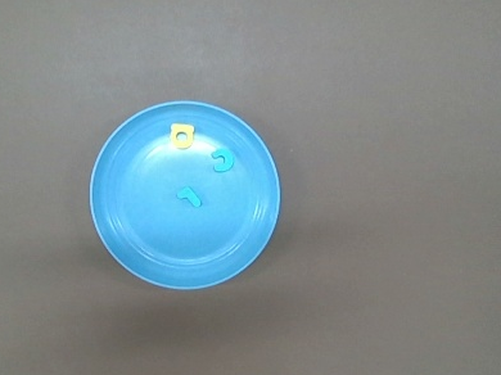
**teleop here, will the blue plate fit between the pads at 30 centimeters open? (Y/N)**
Y

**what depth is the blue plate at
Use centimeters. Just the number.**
54.5

